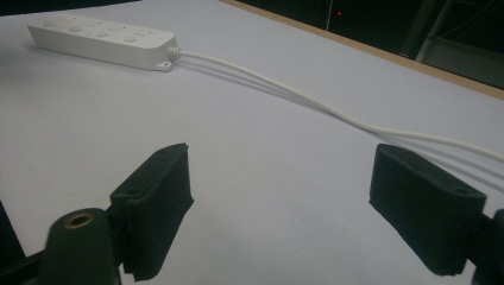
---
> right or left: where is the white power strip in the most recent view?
Left.
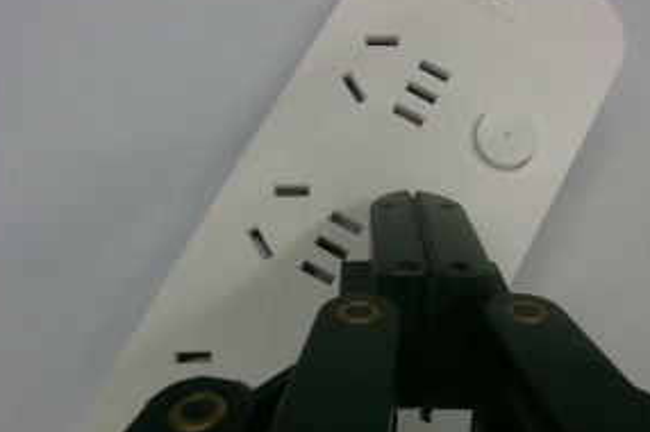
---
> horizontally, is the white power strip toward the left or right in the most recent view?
Right.
